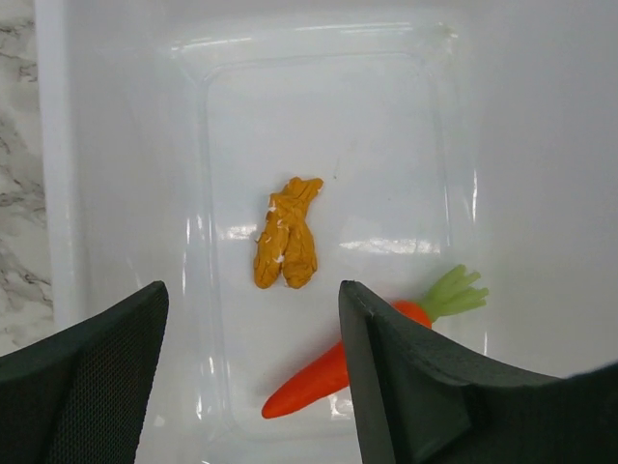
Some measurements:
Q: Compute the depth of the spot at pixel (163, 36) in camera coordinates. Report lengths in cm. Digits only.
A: 33.1
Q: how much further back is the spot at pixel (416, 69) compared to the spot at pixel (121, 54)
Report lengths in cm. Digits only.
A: 9.3
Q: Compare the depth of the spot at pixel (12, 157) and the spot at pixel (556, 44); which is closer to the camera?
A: spot at pixel (556, 44)
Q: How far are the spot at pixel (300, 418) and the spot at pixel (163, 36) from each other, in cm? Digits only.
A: 33.0
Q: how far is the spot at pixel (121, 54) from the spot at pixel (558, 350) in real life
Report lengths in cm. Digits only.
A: 35.1
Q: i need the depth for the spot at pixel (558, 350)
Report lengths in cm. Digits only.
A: 29.3
